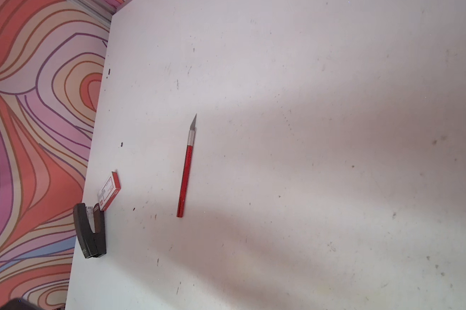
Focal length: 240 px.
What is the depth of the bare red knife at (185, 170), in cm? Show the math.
Physical size ≈ 13.5 cm
Endpoints: (179, 217), (194, 117)
Size in pixels = √((194 - 179)² + (217 - 117)²) = 101 px
Distance = focal length × physical size / size in pixels = 240 × 13.5 / 101 = 32.1 cm
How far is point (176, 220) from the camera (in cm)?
34.5
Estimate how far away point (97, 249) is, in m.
0.45
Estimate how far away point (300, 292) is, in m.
0.22
